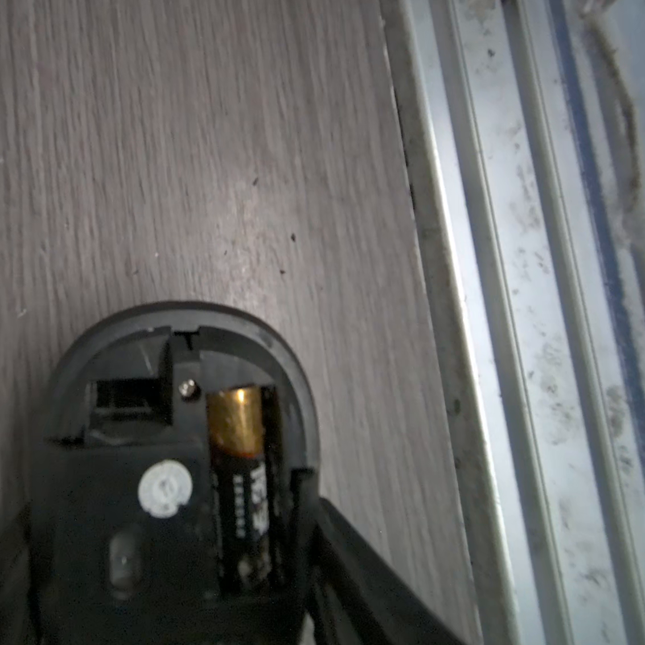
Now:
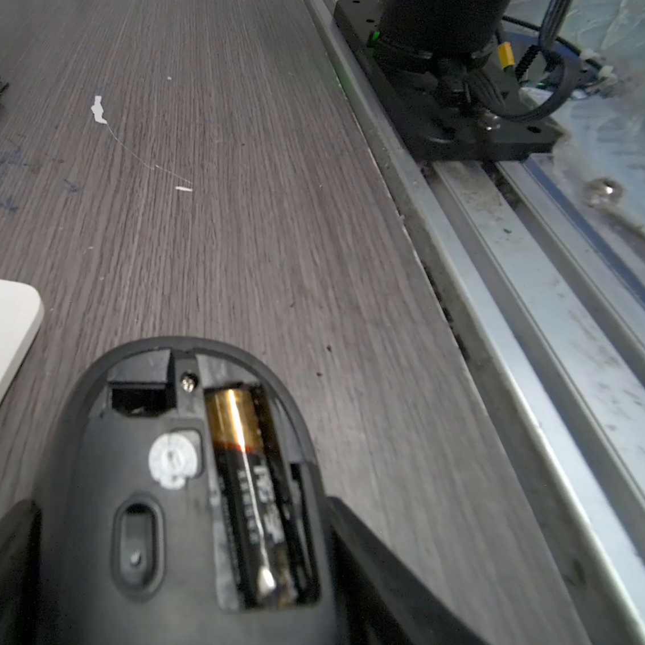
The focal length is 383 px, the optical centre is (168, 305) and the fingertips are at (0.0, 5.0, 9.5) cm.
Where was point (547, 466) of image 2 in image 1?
[459, 334]
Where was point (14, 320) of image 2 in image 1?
out of view
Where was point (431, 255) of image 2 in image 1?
[407, 90]
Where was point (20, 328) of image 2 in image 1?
out of view
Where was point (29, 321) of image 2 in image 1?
out of view
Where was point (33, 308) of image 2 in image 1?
out of view
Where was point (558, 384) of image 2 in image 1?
[486, 247]
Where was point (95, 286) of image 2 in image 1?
out of view
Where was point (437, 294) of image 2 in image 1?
[404, 148]
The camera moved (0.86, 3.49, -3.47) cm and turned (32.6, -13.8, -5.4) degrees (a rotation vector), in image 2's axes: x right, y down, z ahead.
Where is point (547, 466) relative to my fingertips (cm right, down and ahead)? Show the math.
In image 1: (459, 334)
Lens distortion: small
Without the rotation = (459, 334) rotated by (-32.6, 13.8, 5.4) degrees = (773, 714)
Parallax in y = 714 - 466 = 248 px
Pixels from centre = 714 - 305 = 409 px
Depth = (focal length * move down - pixels from centre * move ahead) / parallax = (383 * 3.49 - 409 * (-3.47)) / 248 = (1336.67 - (-1419.23)) / 248 = 2755.9 / 248 = 11.1 cm
Right of the camera: about 11.0 cm
Down from the camera: about 4.4 cm
From the fingertips = (right, down, depth) - fingertips = (11.0, 4.4, 11.1) - (0.0, 5.0, 9.5) = (11.0, -0.6, 1.6) cm
Is that point where the fingertips would close? no
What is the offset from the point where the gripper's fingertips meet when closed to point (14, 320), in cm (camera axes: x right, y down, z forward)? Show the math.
In image 1: out of view, so can't triangulate
Depth by eye: about 13.0 cm
Right of the camera = (x - centre x) * depth / focal length = (14 - 168) * 13.0 / 383 = -5.2 cm
Down from the camera = (y - centre y) * depth / focal length = (320 - 305) * 13.0 / 383 = 0.5 cm
From the fingertips = (right, down, depth) - fingertips = (-5.2, 0.5, 13.0) - (0.0, 5.0, 9.5) = (-5.2, -4.5, 3.5) cm
Is that point where the fingertips would close? no
